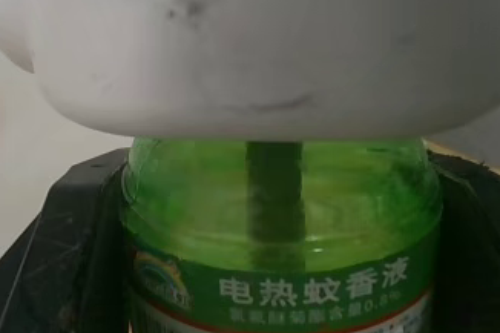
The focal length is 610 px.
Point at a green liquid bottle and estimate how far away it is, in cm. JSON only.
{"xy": [279, 278], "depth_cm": 6.3}
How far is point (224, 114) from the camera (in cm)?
5.4
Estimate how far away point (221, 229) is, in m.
0.065
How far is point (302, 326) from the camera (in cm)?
6.5
